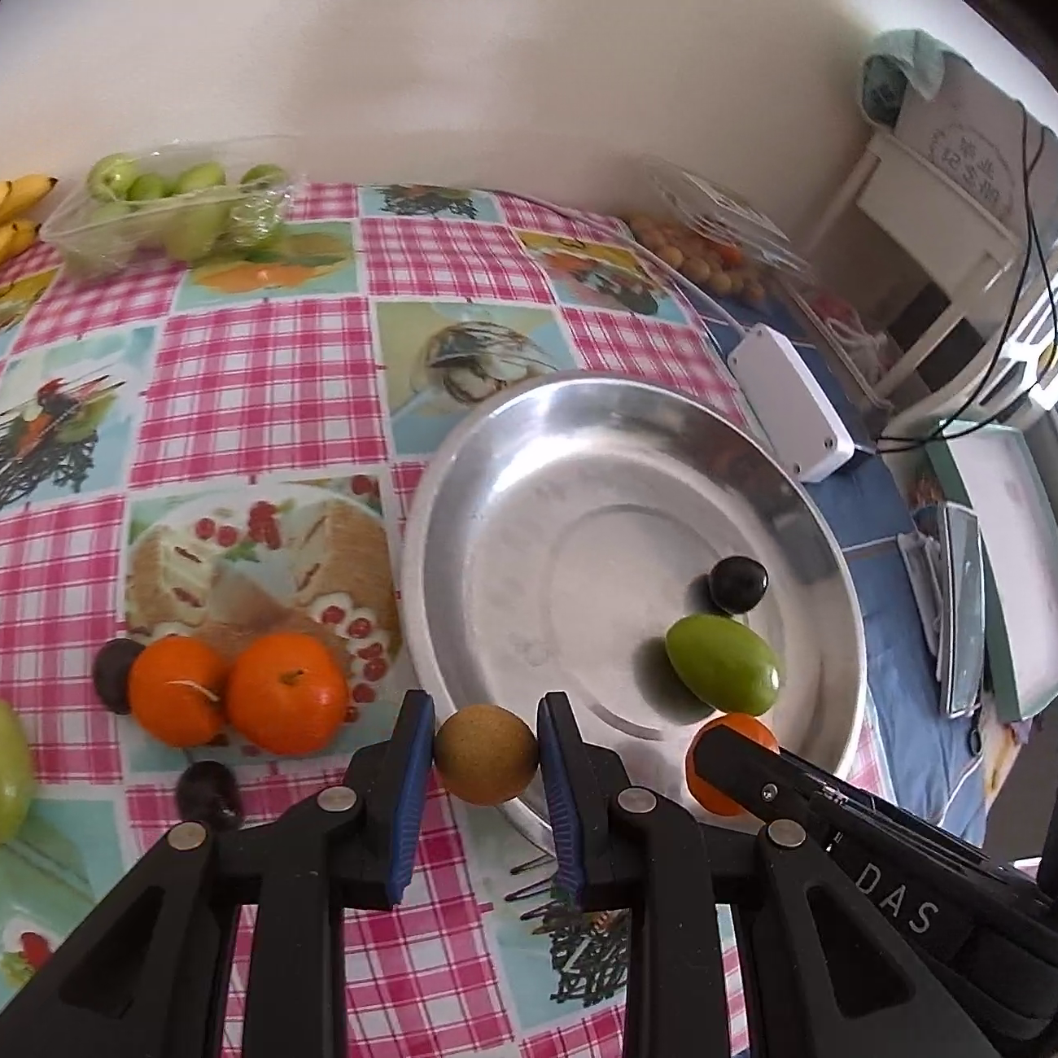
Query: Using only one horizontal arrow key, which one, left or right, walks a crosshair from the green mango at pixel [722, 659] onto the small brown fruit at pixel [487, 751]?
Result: left
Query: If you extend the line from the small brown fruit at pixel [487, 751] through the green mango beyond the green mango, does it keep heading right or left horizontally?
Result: right
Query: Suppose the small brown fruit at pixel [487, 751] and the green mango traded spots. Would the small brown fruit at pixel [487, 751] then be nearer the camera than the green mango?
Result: no
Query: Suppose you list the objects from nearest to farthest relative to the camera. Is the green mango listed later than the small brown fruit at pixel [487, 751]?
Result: yes
